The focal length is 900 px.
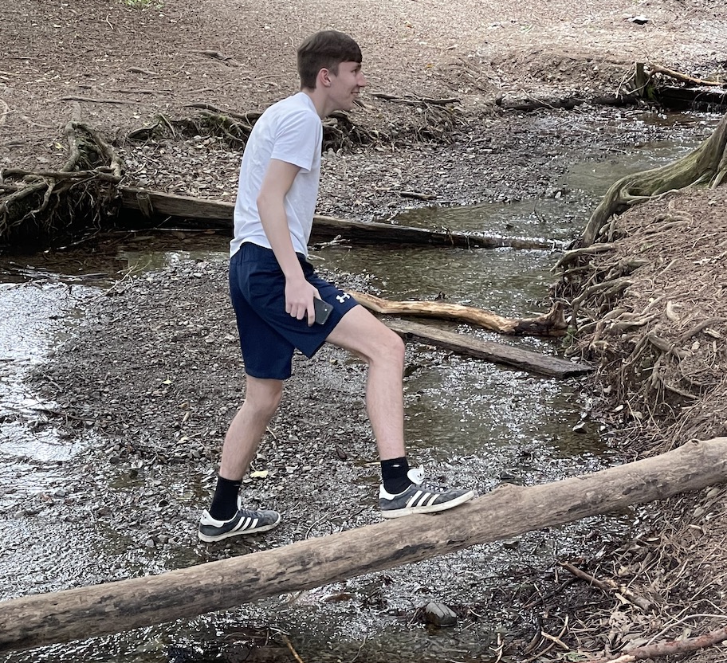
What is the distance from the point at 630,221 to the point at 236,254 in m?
5.09

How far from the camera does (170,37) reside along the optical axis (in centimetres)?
1594

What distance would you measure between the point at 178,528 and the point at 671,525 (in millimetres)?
2528

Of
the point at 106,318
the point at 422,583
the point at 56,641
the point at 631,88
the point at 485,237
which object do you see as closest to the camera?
the point at 56,641

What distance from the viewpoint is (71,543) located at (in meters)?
4.70

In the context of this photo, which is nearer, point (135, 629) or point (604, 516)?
point (135, 629)

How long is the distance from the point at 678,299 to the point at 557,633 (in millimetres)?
3178

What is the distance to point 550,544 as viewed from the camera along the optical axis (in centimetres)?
459

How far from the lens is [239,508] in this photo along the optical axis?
15.1 ft

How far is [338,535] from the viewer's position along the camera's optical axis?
359 centimetres

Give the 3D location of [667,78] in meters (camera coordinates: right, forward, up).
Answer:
(5.30, 15.73, 4.41)

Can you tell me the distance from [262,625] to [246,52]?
43.3 ft

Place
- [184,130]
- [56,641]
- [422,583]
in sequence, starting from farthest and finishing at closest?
[184,130] → [422,583] → [56,641]

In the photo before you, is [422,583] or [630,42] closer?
[422,583]

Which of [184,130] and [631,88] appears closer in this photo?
[184,130]

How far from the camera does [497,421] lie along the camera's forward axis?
5.92 m

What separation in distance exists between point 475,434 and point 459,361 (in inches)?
43.6

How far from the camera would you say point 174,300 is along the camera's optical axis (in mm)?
7963

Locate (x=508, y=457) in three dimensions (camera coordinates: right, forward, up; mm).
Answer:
(876, 5466, -765)

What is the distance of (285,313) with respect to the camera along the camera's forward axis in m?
3.82

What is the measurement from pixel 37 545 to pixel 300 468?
1.52 meters

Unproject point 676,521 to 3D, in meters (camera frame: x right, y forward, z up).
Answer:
(1.55, 4.47, -0.94)

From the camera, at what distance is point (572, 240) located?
930cm
